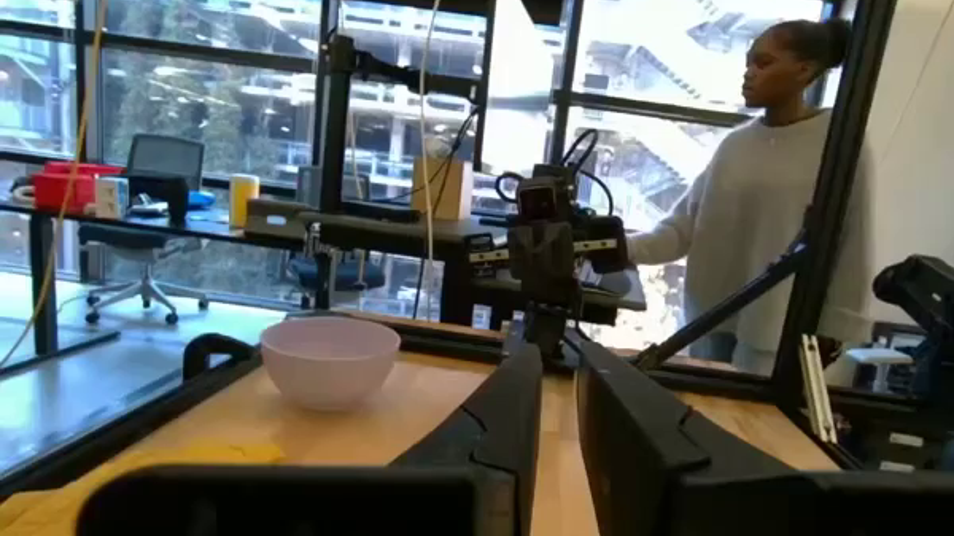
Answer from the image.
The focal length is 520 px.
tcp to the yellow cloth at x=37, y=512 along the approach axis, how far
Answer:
The yellow cloth at x=37, y=512 is 16.6 centimeters ahead.
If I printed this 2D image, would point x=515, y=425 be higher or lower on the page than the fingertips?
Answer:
In the 2D image, point x=515, y=425 appears lower than the fingertips.
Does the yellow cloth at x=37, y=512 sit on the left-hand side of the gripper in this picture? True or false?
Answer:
True.
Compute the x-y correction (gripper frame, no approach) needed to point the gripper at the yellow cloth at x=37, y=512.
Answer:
Go 32.5 centimeters left and 20.6 centimeters down.
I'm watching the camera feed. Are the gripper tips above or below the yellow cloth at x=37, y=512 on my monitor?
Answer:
The gripper tips appear above the yellow cloth at x=37, y=512 in the photo.
